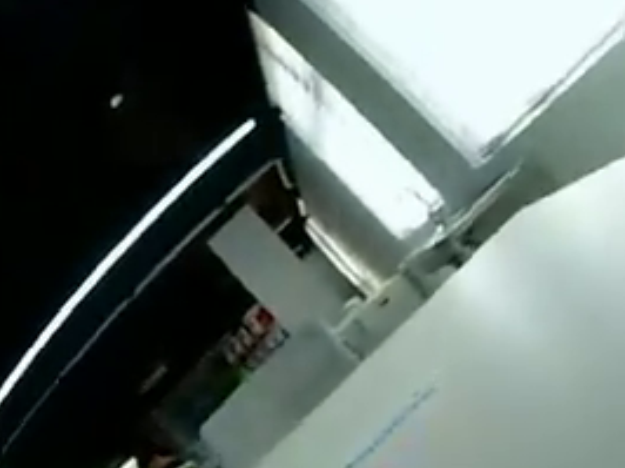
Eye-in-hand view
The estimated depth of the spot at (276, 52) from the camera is 3.42 m.
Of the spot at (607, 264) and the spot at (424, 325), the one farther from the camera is the spot at (424, 325).
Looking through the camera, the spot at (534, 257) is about 0.60 m away.
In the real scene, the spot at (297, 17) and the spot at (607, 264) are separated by 2.53 m, point to point.
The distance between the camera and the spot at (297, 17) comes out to 2.56 m.
